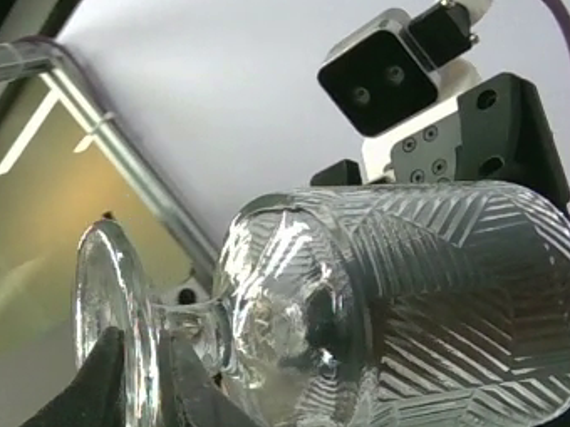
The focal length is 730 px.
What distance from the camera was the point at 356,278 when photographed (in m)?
0.16

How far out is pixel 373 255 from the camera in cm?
16.8

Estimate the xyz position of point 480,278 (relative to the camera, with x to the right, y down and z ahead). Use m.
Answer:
(0.043, 0.015, 0.176)

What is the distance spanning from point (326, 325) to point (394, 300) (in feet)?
0.05

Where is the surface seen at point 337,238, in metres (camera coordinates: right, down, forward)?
(0.011, 0.006, 0.168)

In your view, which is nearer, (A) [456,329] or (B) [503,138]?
(A) [456,329]

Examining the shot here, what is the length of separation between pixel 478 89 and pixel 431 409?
156 millimetres

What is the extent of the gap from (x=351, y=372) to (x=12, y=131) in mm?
3341

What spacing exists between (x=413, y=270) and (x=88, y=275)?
0.07m

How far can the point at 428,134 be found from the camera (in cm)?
31.7

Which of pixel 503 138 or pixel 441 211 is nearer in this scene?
pixel 441 211

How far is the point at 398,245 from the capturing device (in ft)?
0.56

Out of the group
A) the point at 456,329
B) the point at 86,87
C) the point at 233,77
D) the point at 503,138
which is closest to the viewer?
the point at 456,329

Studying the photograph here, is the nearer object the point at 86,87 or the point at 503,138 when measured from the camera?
the point at 503,138

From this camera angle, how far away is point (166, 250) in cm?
86.1

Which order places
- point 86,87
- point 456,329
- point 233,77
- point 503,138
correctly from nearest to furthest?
point 456,329 → point 503,138 → point 233,77 → point 86,87

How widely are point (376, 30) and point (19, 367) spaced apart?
235.0cm

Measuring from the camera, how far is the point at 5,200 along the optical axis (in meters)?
3.29

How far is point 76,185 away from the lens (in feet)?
10.14

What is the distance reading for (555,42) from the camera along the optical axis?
2.143ft

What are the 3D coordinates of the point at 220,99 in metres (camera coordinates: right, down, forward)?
(-0.073, -0.124, 0.802)

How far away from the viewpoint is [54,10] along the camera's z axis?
2708 millimetres

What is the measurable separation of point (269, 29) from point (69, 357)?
201.1 cm
